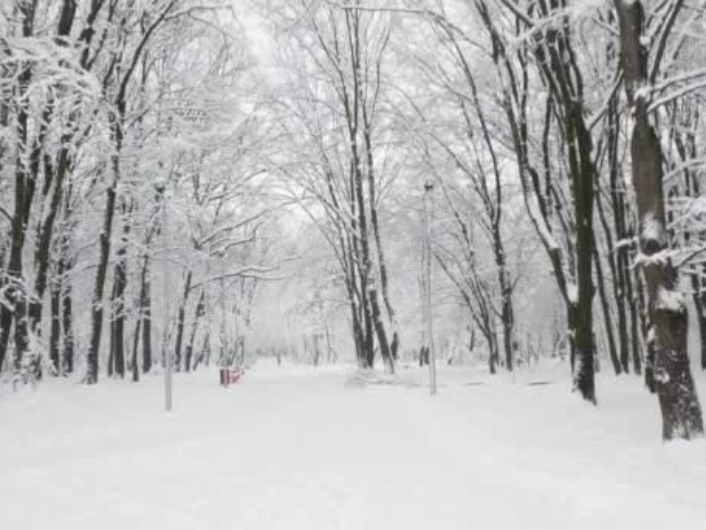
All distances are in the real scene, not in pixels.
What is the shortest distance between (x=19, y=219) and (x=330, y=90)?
1544 cm

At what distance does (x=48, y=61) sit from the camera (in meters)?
10.1

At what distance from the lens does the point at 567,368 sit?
34.8 meters

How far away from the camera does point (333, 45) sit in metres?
23.0

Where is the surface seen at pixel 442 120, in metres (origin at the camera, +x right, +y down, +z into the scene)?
(3.55, -5.79, 22.39)

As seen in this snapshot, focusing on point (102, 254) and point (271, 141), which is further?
point (271, 141)

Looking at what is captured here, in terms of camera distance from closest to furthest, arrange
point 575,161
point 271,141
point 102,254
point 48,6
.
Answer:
1. point 575,161
2. point 48,6
3. point 102,254
4. point 271,141

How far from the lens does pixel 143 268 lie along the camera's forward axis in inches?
1006

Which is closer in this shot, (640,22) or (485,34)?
(640,22)

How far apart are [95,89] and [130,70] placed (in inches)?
227

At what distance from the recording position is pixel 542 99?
2106 cm

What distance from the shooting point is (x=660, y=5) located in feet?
26.1

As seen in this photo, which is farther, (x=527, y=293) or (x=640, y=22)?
(x=527, y=293)

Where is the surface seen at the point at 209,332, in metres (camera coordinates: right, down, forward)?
(-10.09, 4.74, 39.15)

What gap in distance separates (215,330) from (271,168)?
19467 millimetres

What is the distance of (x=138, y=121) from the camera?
18833 millimetres

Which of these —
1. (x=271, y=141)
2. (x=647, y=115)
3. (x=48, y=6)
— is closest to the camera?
(x=647, y=115)

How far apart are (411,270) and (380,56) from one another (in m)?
17.4

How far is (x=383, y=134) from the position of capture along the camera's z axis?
81.2 ft

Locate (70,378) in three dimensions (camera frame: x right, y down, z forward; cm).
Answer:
(-1139, 459, 2233)

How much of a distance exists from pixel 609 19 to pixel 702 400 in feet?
30.2

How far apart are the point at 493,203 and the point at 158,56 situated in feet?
48.0

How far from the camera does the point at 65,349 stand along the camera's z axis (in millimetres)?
26228
